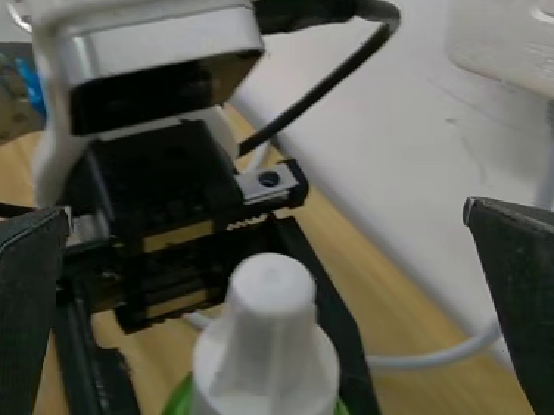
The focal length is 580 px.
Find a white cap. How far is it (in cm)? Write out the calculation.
Pixel: (265, 371)
Endpoints: (195, 363), (337, 373)
Size in pixels = √((337 − 195)² + (373 − 363)²) = 142 px
Real size ≈ 2.7 cm
Depth = focal length × real size ÷ size in pixels = 580 × 2.7 ÷ 142 = 11.0 cm
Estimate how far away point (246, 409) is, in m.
0.10
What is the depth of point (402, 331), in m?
0.32
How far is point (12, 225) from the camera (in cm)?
8.8
